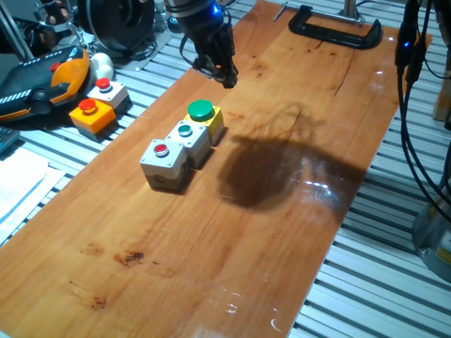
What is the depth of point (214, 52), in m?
0.772
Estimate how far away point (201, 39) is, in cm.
73.7
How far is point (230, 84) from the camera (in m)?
0.836
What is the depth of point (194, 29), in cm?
72.2
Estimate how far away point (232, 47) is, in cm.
82.3
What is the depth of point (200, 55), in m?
0.750
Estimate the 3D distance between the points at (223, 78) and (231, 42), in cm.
7.0
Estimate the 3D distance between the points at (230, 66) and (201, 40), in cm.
9.7
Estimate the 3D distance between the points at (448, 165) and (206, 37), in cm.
46.6
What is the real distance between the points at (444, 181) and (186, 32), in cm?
50.2
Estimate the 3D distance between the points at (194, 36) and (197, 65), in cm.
4.8
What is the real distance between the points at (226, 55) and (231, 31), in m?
0.050
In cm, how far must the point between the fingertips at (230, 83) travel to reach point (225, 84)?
2.2
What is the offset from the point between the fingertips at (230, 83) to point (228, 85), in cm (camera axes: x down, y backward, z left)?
0.9, 2.0, 0.1
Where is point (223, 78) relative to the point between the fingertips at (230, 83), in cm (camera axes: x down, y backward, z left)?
-0.2, 3.3, 1.0
